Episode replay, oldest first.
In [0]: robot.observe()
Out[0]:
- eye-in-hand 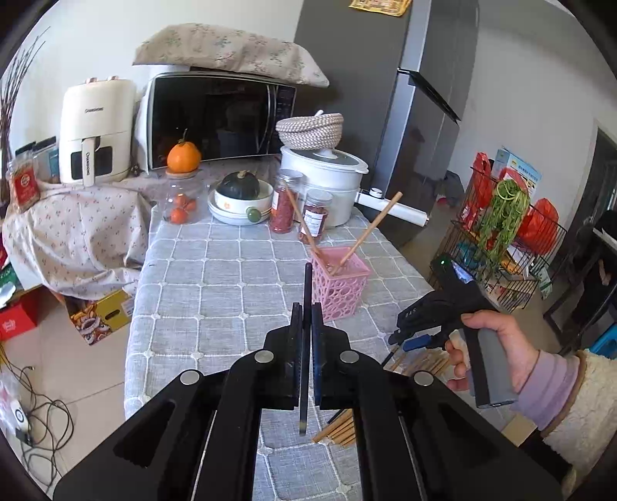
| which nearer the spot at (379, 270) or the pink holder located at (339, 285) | The pink holder located at (339, 285) |
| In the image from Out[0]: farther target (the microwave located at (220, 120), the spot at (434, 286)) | The spot at (434, 286) |
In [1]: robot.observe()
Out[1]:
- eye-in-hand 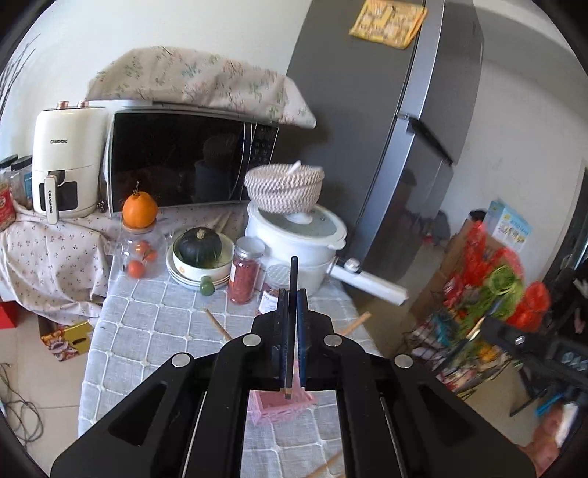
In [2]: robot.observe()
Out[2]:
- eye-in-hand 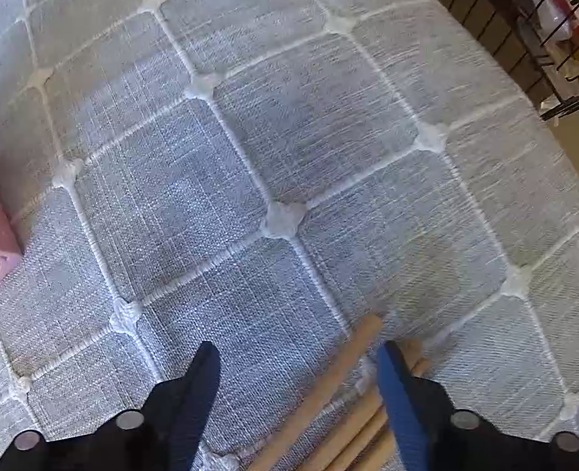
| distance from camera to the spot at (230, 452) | 122 millimeters |
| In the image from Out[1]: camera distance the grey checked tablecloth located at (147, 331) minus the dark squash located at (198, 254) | -119 millimeters |
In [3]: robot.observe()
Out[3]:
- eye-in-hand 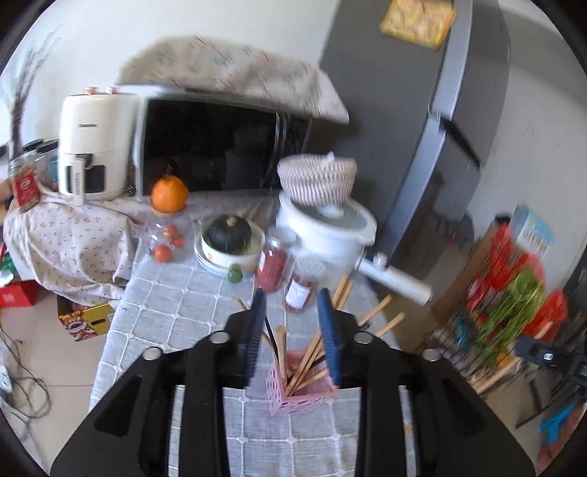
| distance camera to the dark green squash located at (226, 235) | 481 millimeters |
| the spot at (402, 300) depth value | 1085 millimeters |
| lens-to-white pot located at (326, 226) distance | 441 millimeters |
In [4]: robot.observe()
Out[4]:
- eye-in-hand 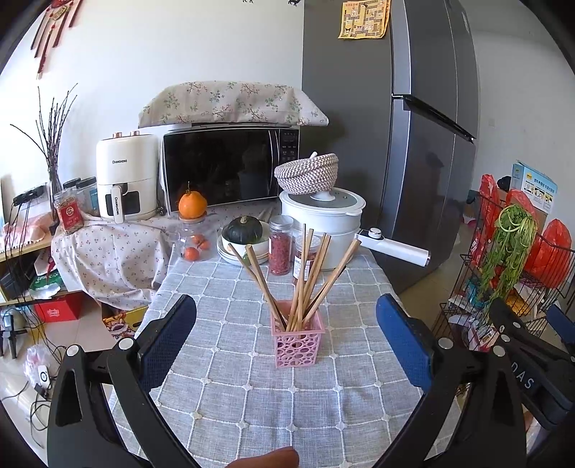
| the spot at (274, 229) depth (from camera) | 520 millimeters |
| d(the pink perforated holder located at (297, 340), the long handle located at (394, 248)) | 358 millimeters |
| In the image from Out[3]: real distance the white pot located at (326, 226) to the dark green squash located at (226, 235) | 215 millimeters |
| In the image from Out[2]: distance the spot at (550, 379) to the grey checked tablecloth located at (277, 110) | 170 millimeters |
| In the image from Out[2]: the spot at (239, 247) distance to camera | 136 millimeters |
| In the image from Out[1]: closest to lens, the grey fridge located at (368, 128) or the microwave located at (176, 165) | The microwave |
